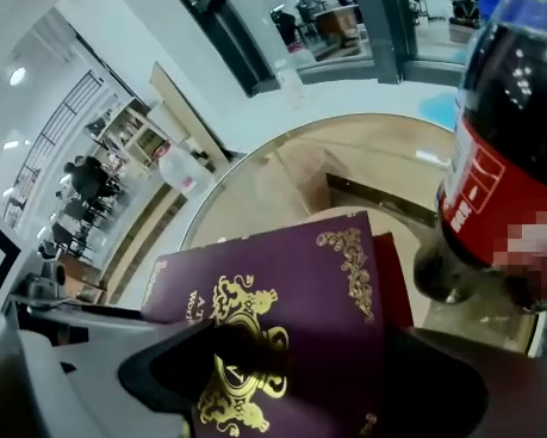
camera to the spot at pixel [169, 179] distance pls Answer: 4.1 ft
Relative to the camera, is the spot at pixel [337, 113] farther off than the spot at pixel [191, 173]? Write 1 for yes and 0 for no. Answer: 0
What is the distance between the camera and the spot at pixel [137, 150]? Answer: 8.3 ft
Who is nearer to the camera, the spot at pixel [130, 251] or the spot at pixel [205, 226]? Answer: the spot at pixel [205, 226]
Range to the spot at pixel [185, 158]? Answer: 4.1 ft
Estimate the distance that separates the spot at pixel [130, 251] and the spot at pixel [169, 179]. Answer: 3.2 ft
